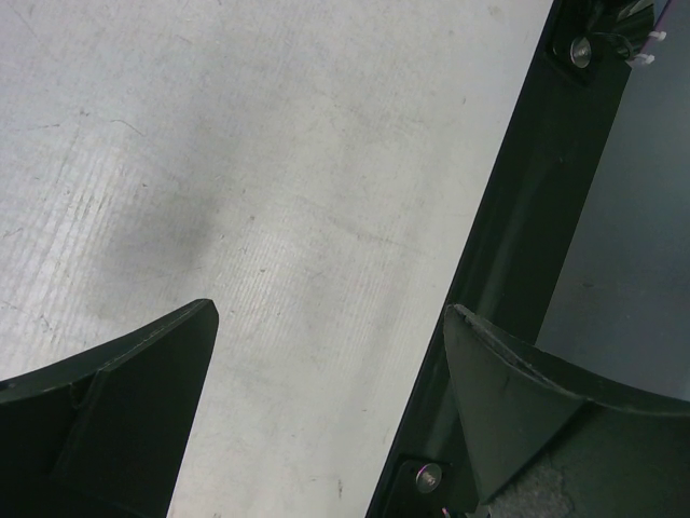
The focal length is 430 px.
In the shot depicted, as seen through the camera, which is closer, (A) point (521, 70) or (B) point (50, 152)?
(B) point (50, 152)

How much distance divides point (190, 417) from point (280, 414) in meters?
0.225

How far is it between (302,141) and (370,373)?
0.663 ft

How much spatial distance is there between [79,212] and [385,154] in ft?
0.742

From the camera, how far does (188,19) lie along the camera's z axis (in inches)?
10.86

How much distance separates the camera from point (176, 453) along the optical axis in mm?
118

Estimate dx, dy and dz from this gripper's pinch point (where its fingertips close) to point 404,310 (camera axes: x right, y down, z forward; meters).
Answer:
(0.060, 0.024, 0.228)

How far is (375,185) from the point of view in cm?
35.0

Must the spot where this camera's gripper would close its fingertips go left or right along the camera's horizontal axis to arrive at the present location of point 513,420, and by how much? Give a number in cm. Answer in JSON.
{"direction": "right", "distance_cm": 4.1}

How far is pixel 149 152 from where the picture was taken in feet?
0.906

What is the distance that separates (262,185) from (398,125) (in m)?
0.126

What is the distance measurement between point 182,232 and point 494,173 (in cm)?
28.4

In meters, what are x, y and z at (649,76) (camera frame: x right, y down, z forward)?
(0.350, -0.214, 0.478)

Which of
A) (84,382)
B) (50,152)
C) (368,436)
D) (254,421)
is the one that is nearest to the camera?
(84,382)

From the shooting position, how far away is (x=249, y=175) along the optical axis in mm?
306

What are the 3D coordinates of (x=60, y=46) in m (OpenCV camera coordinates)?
(-0.168, -0.129, 0.249)

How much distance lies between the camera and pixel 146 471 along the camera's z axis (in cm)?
10.0

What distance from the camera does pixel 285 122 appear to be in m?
0.312

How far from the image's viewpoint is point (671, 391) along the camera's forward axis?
1.908 ft

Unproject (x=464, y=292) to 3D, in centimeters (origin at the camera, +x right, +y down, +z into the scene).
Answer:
(11.5, 2.8, 40.4)

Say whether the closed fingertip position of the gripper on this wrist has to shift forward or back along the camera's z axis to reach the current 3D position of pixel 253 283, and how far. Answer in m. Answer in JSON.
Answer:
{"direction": "forward", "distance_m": 0.168}

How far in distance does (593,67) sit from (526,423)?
1.558 ft

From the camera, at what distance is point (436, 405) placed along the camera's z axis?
1.334 feet

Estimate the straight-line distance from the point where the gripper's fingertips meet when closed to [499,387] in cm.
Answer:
6.8

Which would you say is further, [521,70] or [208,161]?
[521,70]

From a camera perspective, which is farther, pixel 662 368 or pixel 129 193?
pixel 662 368

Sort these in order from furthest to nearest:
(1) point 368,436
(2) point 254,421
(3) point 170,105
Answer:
(1) point 368,436 > (2) point 254,421 > (3) point 170,105
